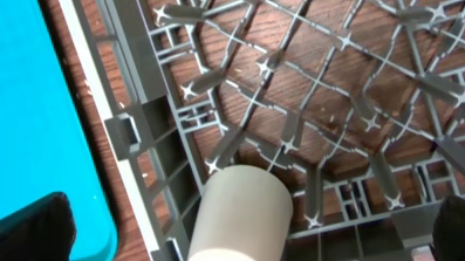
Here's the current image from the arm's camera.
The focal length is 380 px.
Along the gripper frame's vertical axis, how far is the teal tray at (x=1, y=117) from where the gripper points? 4.9 in down
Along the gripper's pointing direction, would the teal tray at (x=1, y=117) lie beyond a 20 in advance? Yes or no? No
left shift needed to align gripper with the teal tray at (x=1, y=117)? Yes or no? Yes
